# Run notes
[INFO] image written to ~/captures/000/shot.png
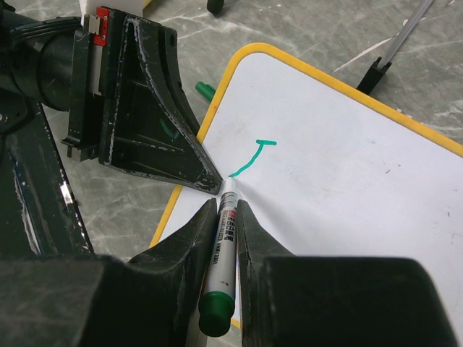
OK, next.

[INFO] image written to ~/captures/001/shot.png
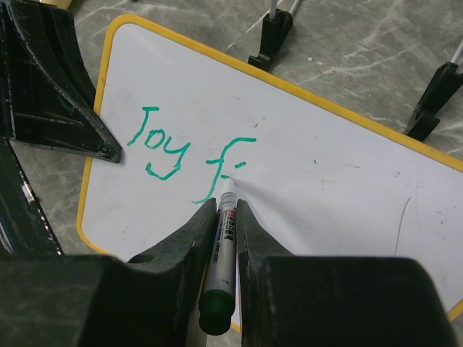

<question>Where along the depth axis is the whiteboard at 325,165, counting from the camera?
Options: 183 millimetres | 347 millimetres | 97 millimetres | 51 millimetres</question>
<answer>183 millimetres</answer>
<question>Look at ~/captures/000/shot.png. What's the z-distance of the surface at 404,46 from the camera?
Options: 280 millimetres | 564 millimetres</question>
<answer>280 millimetres</answer>
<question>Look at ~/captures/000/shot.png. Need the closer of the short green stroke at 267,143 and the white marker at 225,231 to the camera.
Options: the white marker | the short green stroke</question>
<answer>the white marker</answer>
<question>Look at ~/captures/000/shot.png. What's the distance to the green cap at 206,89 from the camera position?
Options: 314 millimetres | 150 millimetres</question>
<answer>314 millimetres</answer>
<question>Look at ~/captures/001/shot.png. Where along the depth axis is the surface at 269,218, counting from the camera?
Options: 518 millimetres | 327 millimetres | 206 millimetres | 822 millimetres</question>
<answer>206 millimetres</answer>
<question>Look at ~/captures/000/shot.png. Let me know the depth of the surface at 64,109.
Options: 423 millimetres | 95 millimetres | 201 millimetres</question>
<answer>201 millimetres</answer>
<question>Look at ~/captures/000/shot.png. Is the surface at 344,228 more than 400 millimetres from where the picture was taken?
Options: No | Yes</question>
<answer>No</answer>
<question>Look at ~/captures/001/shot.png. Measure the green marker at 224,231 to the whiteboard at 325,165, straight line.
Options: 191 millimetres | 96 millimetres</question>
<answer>96 millimetres</answer>
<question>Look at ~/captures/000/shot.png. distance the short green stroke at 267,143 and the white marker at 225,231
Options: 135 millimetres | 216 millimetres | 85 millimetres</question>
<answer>85 millimetres</answer>
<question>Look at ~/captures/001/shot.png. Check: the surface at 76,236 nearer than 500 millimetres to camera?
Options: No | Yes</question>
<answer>Yes</answer>
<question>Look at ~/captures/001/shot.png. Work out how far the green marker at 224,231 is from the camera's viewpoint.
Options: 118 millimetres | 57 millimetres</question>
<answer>118 millimetres</answer>
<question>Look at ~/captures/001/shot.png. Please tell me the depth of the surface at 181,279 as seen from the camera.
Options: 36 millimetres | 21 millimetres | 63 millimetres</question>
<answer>63 millimetres</answer>
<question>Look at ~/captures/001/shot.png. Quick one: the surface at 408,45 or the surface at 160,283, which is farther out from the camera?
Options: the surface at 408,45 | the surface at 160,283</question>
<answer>the surface at 408,45</answer>
